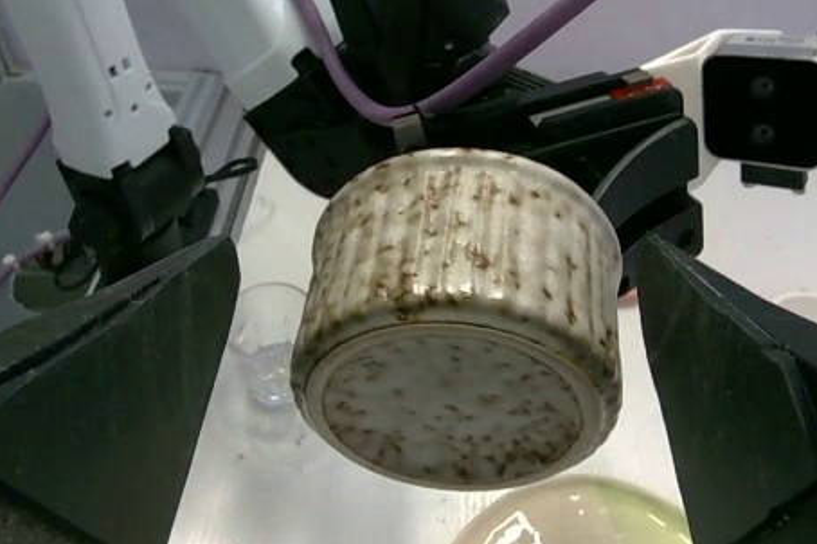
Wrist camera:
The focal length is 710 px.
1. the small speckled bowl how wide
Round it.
6 cm
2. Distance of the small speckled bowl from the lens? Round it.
13 cm
